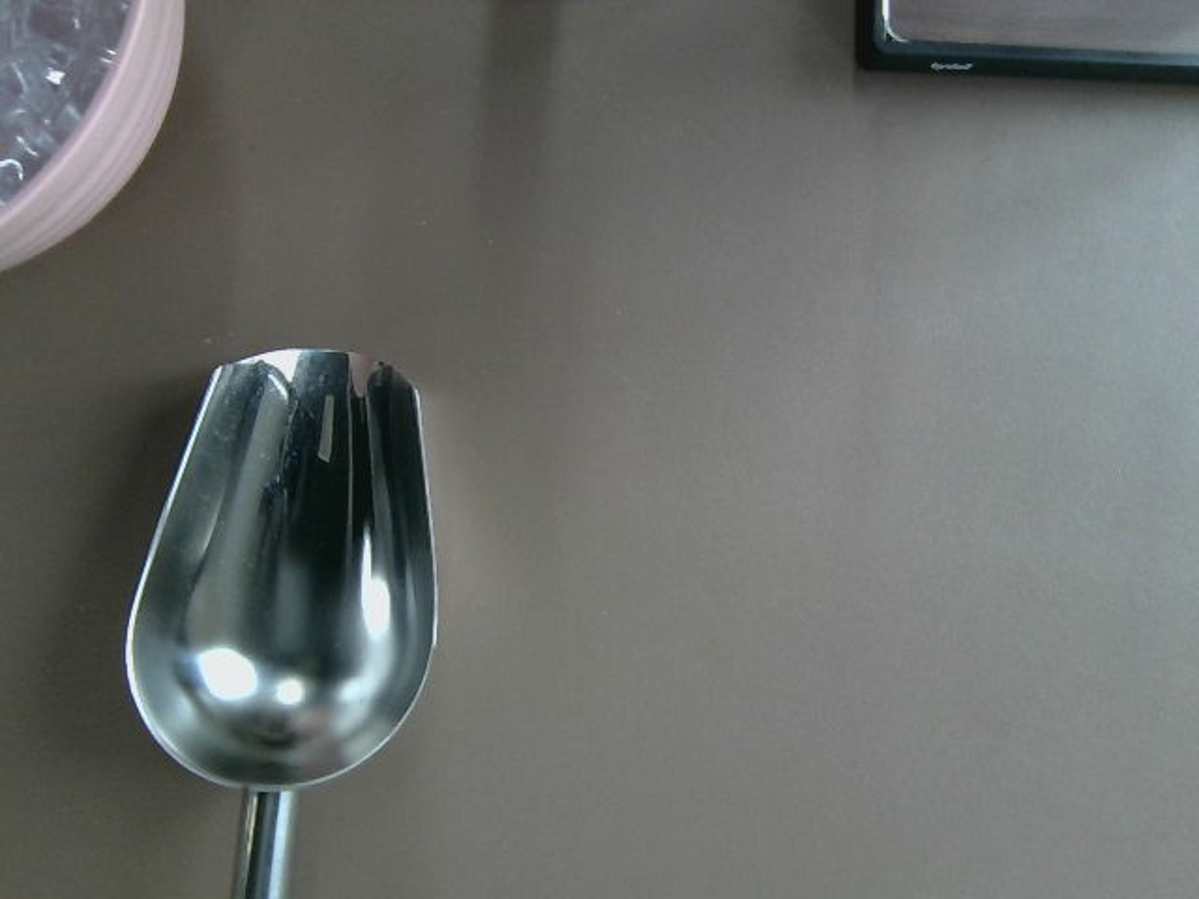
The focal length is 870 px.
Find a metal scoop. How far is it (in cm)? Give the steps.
Location: (285, 617)
Edges: (235, 784), (365, 358)
Size in the image = √((365 - 235)² + (784 - 358)²) = 445 px
Actual size ≈ 14.7 cm
Depth = focal length × actual size / size in the image = 870 × 14.7 / 445 = 28.7 cm
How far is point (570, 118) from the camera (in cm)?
32.5
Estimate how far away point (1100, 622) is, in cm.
34.6
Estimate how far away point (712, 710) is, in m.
0.333
